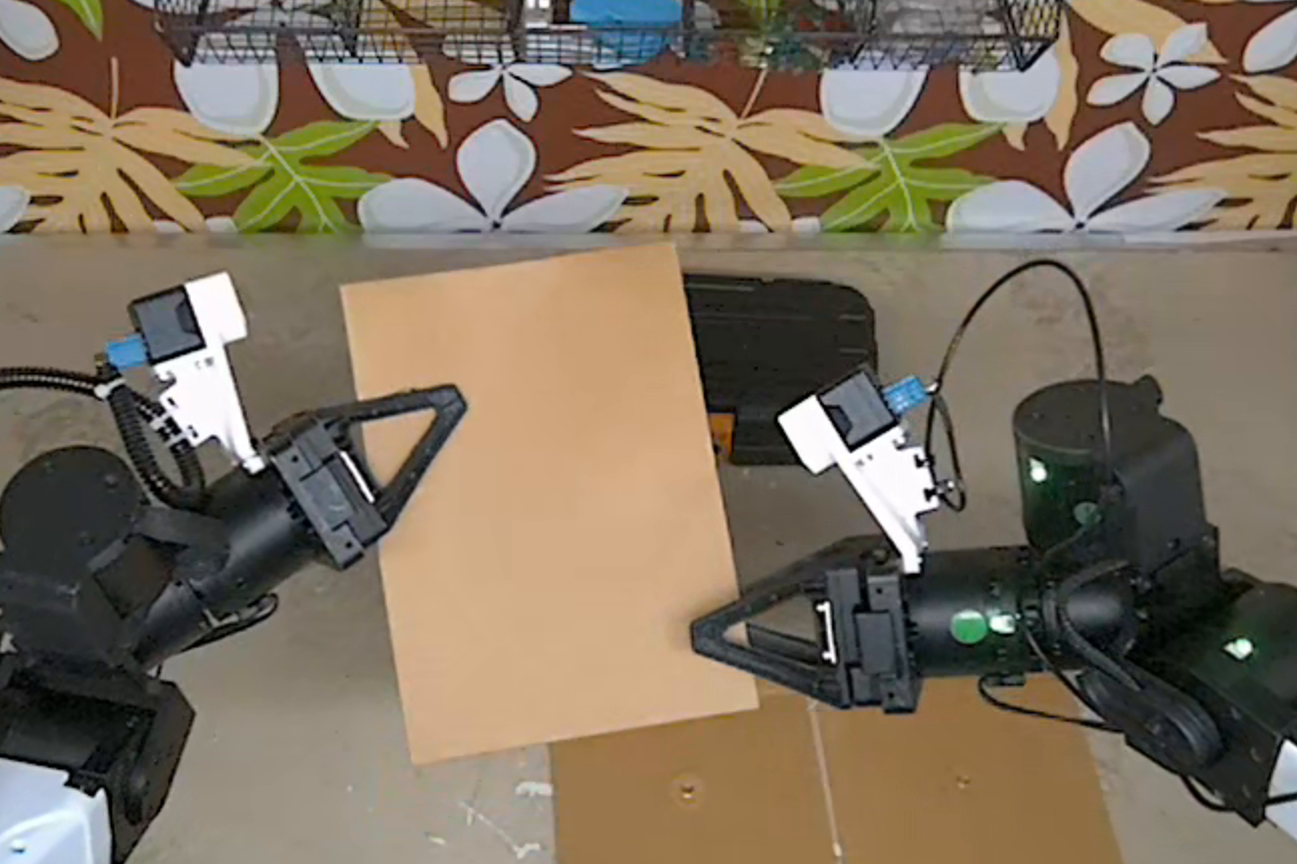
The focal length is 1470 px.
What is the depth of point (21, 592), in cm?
56.6
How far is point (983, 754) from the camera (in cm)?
94.9
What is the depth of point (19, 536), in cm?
57.8
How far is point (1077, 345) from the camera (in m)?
1.177
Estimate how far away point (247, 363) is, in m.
0.676
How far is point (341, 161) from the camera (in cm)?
121.2
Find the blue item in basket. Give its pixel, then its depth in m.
(638, 21), 0.954 m
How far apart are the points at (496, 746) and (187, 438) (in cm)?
20.7
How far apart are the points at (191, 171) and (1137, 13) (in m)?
0.756
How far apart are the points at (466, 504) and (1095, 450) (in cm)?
29.7
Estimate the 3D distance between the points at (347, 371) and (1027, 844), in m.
0.529
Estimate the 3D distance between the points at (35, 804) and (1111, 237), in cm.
101.5
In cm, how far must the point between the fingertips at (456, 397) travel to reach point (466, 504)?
5.2
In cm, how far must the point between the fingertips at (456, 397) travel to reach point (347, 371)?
5.4
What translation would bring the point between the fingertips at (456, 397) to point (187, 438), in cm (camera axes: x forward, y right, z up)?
-4.5, -12.0, -1.8
